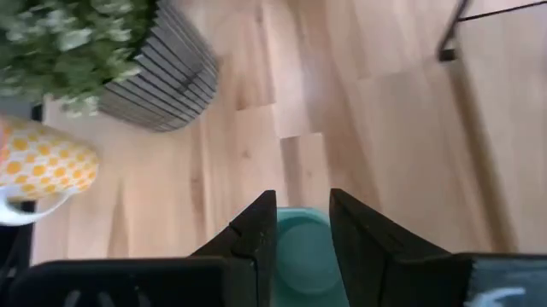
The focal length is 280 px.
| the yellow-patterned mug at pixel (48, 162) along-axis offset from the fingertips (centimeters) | 14.9 |
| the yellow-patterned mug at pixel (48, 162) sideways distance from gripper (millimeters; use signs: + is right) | -234 |
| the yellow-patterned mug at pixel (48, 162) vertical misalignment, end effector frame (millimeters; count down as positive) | 45 |
